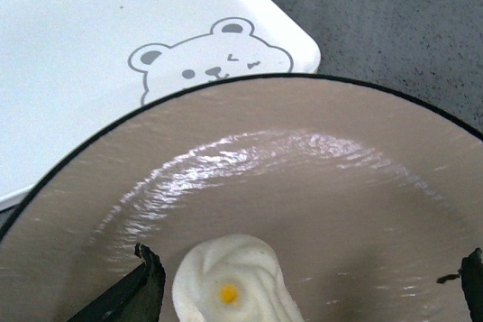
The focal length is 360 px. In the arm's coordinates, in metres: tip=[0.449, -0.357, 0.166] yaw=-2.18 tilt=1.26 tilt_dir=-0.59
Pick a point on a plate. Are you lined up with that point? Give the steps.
Plate: pixel (370, 190)
Spot straight below the gripper: (305, 312)
Error right in the picture: about 0.033 m
Error up in the picture: about 0.061 m
Picture right, in the arm's axes = (cos(yaw), sin(yaw)) = (cos(-2.18), sin(-2.18)) = (-0.572, -0.820)
Picture up, in the arm's axes = (-sin(yaw), cos(yaw)) = (0.820, -0.572)
Move = error right * picture right + error up * picture up = 0.033 * (-0.572, -0.820) + 0.061 * (0.820, -0.572) = (0.031, -0.062) m
Target = tip + move = (0.449, -0.357) + (0.031, -0.062) = (0.480, -0.419) m
Length of the move = sqrt(0.031^2 + (-0.062)^2) = 0.069 m
Lined up (within 0.02 m)? 0.069 >= 0.02, so no
